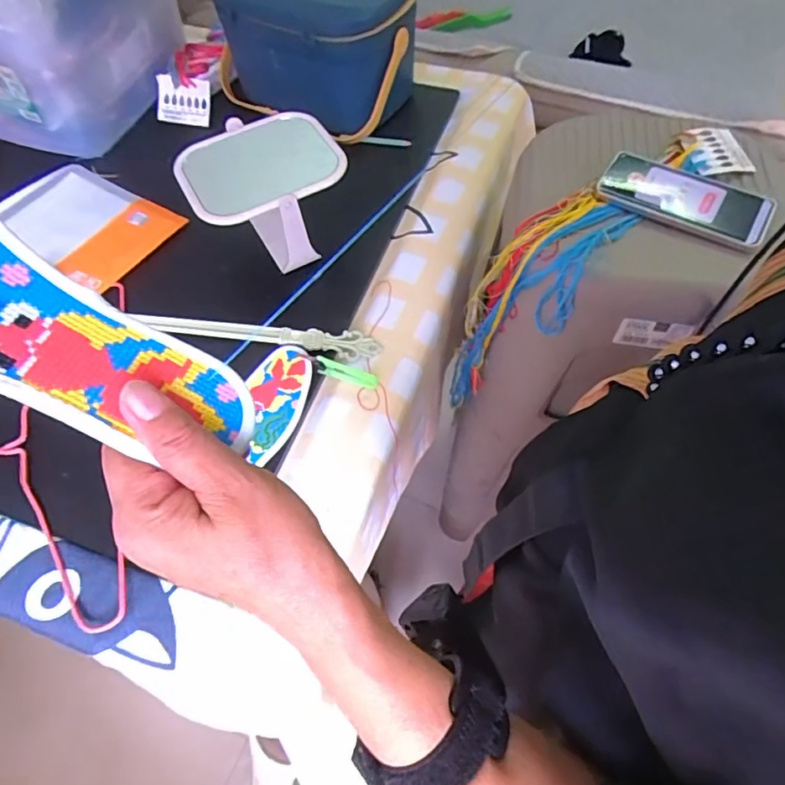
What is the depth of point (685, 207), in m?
0.541
